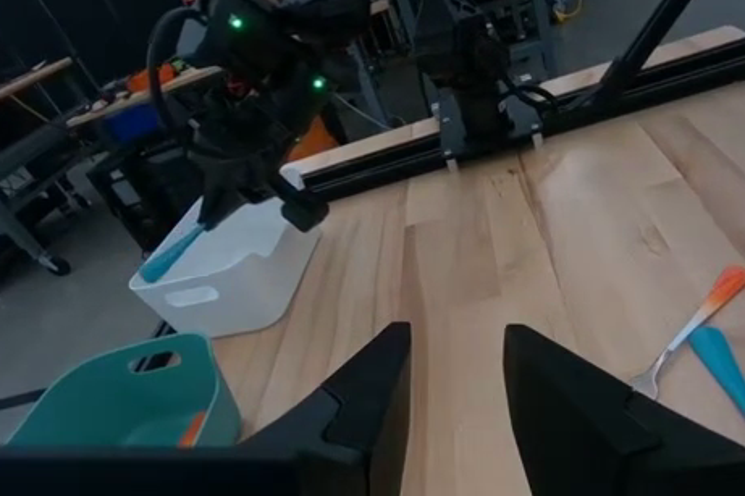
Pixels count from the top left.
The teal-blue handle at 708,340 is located twenty-nine centimetres from the end effector's fingertips.
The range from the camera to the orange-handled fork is thirty-seven centimetres.
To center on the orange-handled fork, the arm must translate right.
